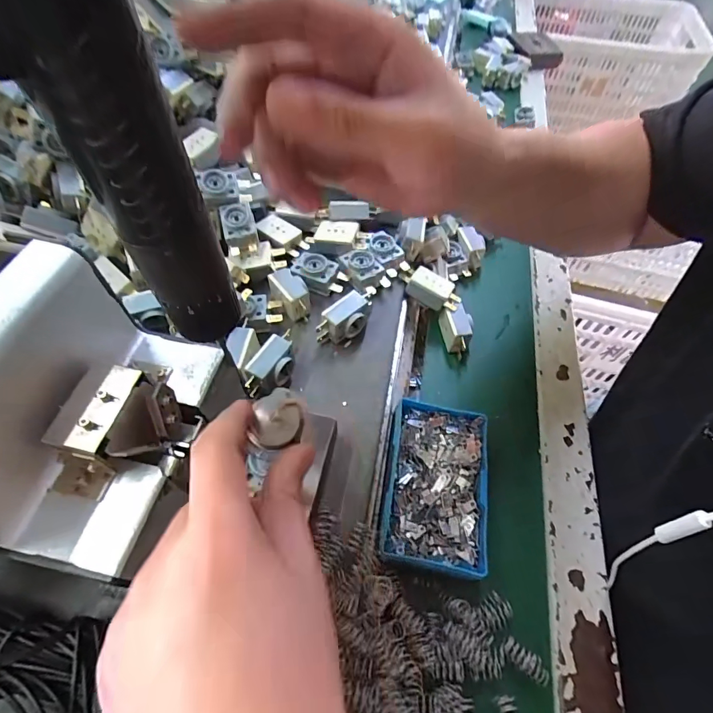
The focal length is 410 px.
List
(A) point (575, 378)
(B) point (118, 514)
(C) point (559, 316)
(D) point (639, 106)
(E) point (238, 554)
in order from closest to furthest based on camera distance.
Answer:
(E) point (238, 554) < (B) point (118, 514) < (A) point (575, 378) < (C) point (559, 316) < (D) point (639, 106)

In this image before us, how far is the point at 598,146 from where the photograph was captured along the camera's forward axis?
0.890 feet

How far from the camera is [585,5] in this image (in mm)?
1365

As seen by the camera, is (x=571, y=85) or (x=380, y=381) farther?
(x=571, y=85)

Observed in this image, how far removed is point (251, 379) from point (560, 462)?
247 mm

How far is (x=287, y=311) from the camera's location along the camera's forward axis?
354 millimetres

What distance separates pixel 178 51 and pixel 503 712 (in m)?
0.556

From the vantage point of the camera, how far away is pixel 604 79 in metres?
1.191

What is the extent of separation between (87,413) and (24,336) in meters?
0.047

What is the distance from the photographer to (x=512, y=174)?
21.0 centimetres

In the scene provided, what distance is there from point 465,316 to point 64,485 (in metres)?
0.315

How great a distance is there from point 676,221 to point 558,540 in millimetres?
247

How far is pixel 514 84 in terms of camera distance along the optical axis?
0.657 metres

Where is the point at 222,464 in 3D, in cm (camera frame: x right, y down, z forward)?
(-5.0, 4.0, 15.3)

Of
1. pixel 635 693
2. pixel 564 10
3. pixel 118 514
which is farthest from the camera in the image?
pixel 564 10

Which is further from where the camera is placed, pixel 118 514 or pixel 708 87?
pixel 708 87

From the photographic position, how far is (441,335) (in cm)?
39.0

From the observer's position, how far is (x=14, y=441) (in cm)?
19.6

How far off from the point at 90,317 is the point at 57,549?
0.400 feet

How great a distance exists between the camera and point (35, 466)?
20.0cm

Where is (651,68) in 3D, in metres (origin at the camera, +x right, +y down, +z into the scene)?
(0.830, -0.812, 1.165)

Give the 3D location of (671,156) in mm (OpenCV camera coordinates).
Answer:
(215, -137, 283)

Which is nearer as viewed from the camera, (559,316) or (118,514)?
(118,514)
